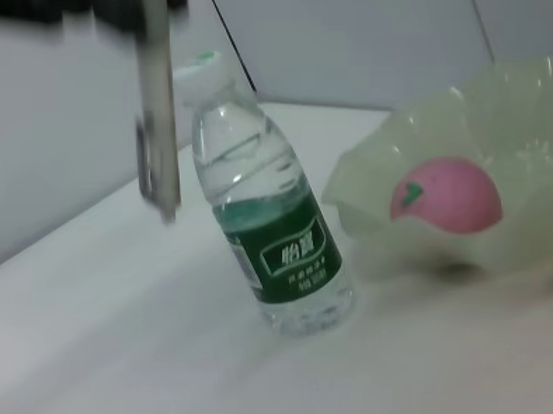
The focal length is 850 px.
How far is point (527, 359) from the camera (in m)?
0.42
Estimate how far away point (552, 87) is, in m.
0.58
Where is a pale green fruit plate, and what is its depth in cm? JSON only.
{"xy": [518, 121], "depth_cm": 59.8}
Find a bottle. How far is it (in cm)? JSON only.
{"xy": [257, 191], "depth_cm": 48.7}
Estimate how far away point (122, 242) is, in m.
0.80
